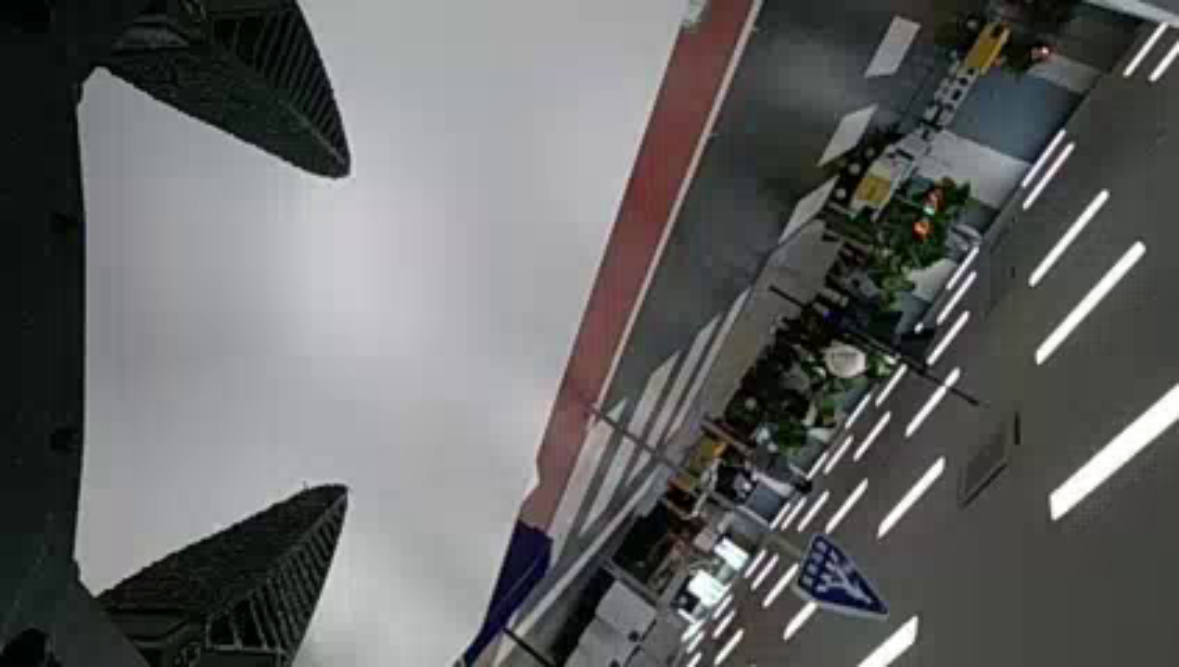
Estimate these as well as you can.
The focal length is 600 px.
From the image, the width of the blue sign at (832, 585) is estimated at 18.3 in.
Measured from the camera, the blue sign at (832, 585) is 125.0 in away.
